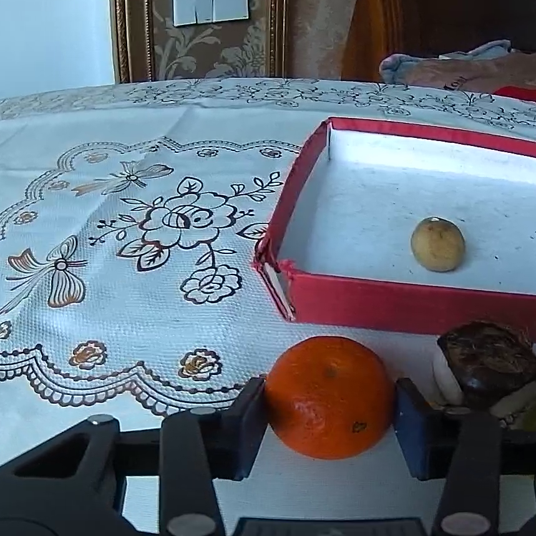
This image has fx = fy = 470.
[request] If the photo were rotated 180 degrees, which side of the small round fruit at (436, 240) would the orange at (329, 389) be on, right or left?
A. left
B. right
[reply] B
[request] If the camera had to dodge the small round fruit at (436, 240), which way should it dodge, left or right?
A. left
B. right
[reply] A
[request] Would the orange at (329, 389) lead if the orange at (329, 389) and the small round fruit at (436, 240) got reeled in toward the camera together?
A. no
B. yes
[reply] B
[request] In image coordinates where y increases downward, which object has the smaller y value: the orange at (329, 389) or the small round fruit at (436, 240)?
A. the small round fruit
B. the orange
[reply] A
